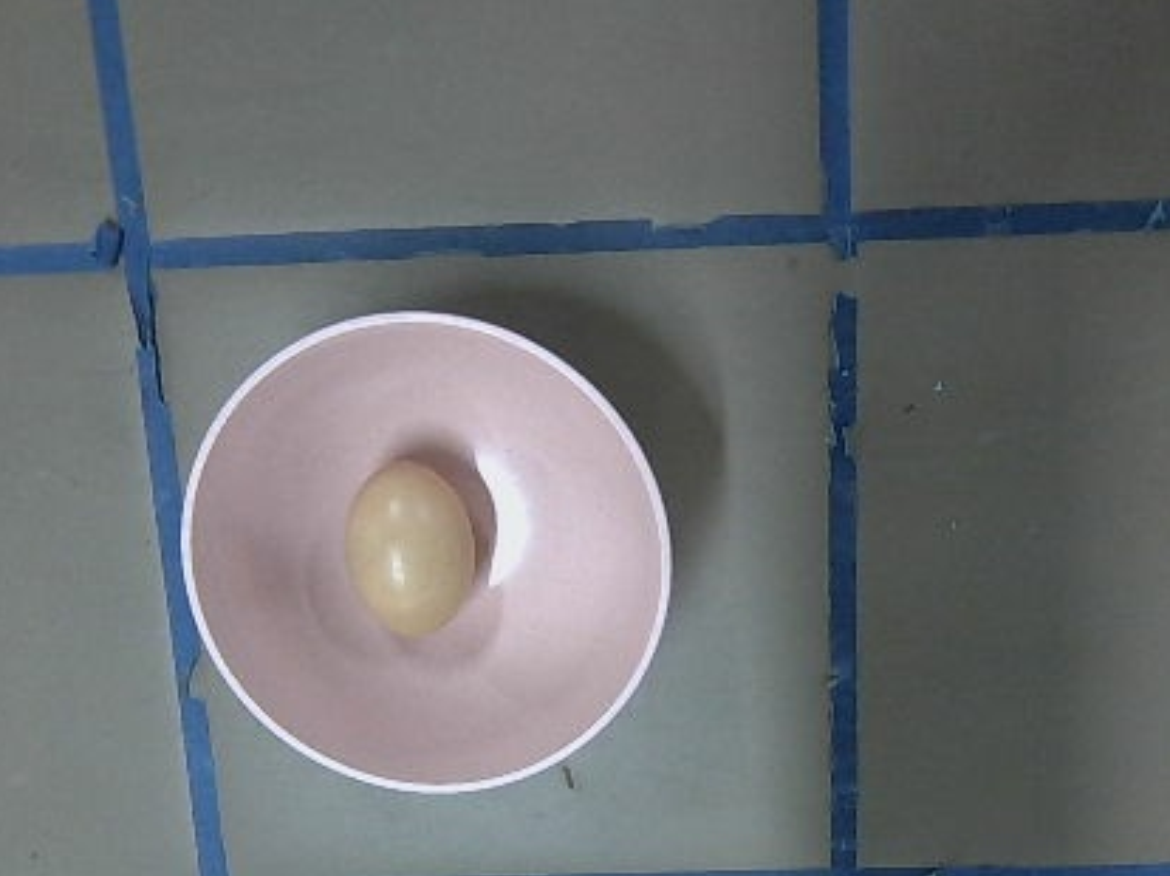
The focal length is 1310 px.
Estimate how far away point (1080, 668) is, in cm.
46.8
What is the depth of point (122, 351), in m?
0.453
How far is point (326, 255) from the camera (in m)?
0.443
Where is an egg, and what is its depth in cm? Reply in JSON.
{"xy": [414, 552], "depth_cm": 42.6}
